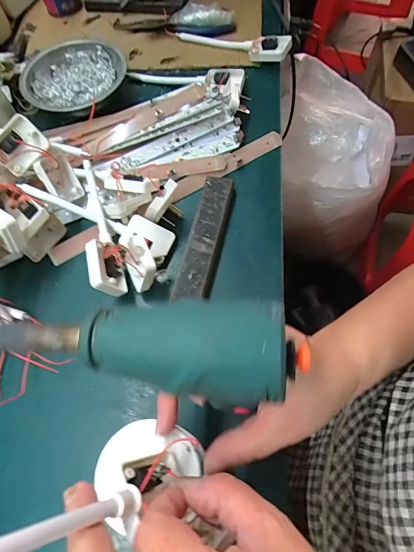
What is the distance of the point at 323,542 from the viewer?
0.31m

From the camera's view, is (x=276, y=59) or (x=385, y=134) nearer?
(x=276, y=59)

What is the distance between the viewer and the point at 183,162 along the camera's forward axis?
0.40 metres

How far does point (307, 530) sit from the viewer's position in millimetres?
333

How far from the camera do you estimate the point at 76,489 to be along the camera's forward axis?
0.602 ft

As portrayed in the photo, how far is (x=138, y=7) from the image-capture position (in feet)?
1.67

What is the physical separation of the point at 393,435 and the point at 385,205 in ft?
3.26

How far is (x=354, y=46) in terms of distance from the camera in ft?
4.65

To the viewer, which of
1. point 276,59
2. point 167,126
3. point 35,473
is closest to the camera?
point 35,473

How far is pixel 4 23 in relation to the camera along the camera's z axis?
0.52 meters

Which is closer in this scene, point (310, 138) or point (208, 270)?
point (208, 270)

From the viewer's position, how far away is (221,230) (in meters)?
0.37

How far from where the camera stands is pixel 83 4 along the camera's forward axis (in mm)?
527

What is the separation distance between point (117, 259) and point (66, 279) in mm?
70

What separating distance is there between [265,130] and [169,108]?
11.2cm

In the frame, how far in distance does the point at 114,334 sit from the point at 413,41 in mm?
1113

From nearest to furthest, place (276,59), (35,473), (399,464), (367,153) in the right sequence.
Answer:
1. (399,464)
2. (35,473)
3. (276,59)
4. (367,153)

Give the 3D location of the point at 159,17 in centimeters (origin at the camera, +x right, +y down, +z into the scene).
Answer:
(-6.4, -35.1, 49.6)

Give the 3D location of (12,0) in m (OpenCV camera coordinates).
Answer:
(-0.271, -0.384, 0.510)

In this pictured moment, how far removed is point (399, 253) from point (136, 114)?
0.76m

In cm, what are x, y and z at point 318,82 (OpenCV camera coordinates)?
(20.8, -36.3, 68.6)

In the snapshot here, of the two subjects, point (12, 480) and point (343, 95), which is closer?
point (12, 480)

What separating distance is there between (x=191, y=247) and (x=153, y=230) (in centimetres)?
4.4
